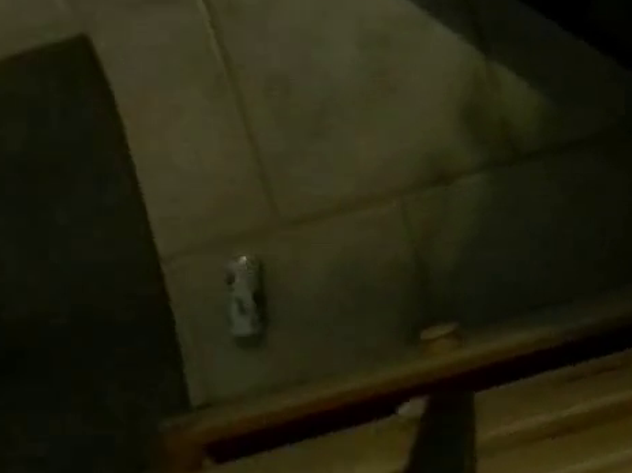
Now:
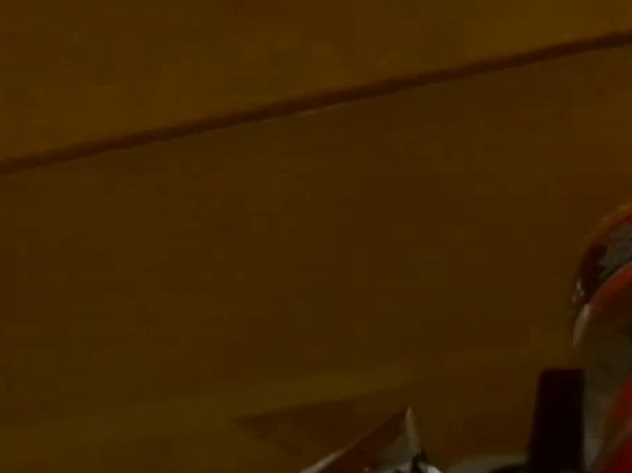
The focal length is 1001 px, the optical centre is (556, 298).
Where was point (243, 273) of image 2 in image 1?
out of view
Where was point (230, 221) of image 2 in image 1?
out of view
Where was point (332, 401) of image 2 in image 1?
out of view
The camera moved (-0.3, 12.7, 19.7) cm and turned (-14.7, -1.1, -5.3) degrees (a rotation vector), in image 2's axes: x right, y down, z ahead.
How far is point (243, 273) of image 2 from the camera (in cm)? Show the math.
Match in image 1: out of view, so can't triangulate
Depth by eye ≈ 26.8 cm
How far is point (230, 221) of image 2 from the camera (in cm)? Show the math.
Match in image 1: out of view, so can't triangulate
Depth by eye ≈ 26.3 cm
